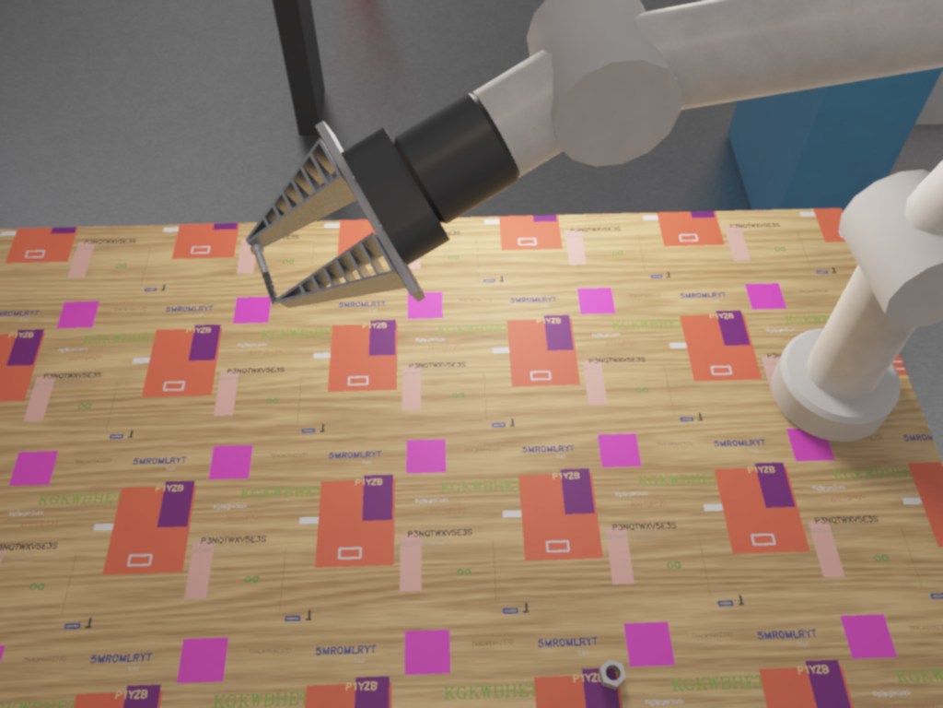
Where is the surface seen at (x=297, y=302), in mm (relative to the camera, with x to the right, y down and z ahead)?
(-102, -30, 517)

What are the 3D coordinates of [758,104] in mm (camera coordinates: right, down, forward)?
(677, -588, 2073)

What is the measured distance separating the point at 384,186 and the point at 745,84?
0.678 feet

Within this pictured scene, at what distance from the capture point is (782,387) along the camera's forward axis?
2.363 ft

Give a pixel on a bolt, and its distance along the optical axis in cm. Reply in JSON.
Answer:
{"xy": [263, 268], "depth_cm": 52.0}

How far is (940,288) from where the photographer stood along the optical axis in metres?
0.570

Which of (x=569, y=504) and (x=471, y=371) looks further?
(x=471, y=371)

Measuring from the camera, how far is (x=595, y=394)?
744 millimetres

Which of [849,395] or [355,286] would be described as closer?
[355,286]

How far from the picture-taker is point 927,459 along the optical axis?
708 mm

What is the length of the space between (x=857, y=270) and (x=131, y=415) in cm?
57.9

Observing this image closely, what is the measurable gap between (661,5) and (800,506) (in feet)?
7.582

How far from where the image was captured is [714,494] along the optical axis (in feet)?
2.261

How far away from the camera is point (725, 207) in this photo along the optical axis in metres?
2.146

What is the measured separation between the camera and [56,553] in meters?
0.659

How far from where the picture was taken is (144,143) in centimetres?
227.9

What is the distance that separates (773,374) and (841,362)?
82 millimetres

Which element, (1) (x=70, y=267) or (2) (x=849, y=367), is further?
(1) (x=70, y=267)
